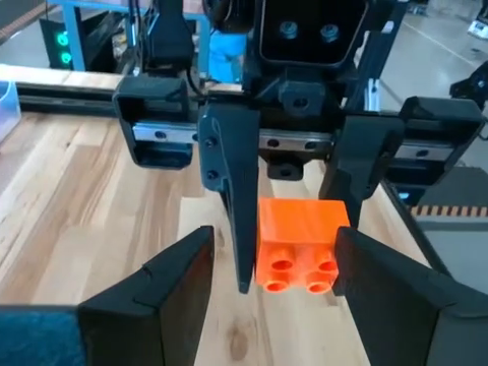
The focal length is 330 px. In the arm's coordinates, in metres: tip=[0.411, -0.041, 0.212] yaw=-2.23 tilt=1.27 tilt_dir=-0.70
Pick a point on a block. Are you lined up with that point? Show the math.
Block: pixel (300, 244)
Spot straight below the gripper: (277, 261)
Error right in the picture ≈ 0.008 m
Error up in the picture ≈ 0.005 m
Picture right, in the arm's axes = (cos(yaw), sin(yaw)) = (cos(-2.23), sin(-2.23)) = (-0.612, -0.790)
Picture up, in the arm's axes = (-sin(yaw), cos(yaw)) = (0.790, -0.612)
Move = error right * picture right + error up * picture up = 0.008 * (-0.612, -0.790) + 0.005 * (0.790, -0.612) = (-0.001, -0.009) m
Target = tip + move = (0.411, -0.041) + (-0.001, -0.009) = (0.410, -0.050) m
Length of the move = sqrt((-0.001)^2 + (-0.009)^2) = 0.009 m
Lined up (within 0.02 m)? 0.009 < 0.02, so yes
